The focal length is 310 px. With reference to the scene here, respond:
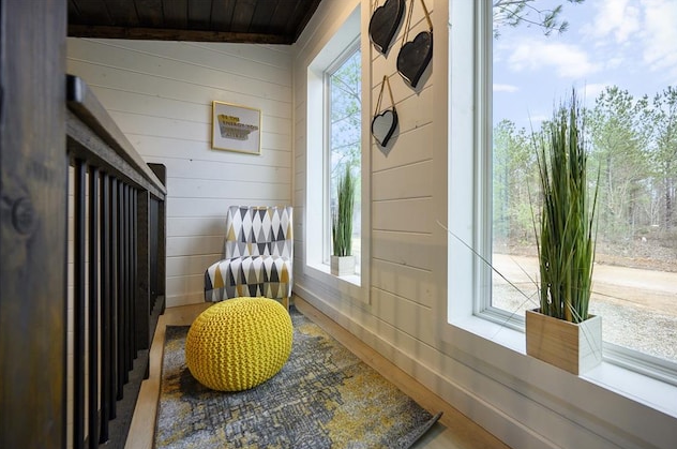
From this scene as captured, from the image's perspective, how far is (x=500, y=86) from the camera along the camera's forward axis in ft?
4.31

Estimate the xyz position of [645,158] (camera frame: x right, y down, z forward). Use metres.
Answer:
(0.91, -0.20, 0.94)

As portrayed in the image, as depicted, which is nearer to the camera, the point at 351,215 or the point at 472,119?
the point at 472,119

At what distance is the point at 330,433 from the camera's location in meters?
1.07

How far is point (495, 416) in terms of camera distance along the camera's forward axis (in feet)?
3.55

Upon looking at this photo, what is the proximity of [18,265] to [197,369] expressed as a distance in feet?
3.53

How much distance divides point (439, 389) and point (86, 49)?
332cm

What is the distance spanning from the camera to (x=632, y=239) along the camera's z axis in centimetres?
96

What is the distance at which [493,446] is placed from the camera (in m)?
1.03

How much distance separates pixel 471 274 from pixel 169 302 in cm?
241

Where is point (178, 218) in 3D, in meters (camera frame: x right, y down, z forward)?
(-1.36, -0.05, 2.68)

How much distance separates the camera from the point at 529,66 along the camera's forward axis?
1.22 meters

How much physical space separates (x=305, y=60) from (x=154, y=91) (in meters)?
1.29

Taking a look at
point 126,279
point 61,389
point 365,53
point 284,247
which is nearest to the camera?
point 61,389

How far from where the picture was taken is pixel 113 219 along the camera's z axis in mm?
861

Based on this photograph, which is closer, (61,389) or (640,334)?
(61,389)

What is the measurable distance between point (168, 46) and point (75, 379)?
292 centimetres

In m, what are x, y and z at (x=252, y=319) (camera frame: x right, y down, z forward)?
(-0.36, 0.39, 1.30)

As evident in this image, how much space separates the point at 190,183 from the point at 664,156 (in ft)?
9.39

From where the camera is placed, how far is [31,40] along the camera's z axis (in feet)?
1.15

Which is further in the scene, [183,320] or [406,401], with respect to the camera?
[183,320]

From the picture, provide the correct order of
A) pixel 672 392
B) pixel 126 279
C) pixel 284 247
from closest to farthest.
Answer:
pixel 672 392 → pixel 126 279 → pixel 284 247

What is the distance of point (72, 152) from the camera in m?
0.56
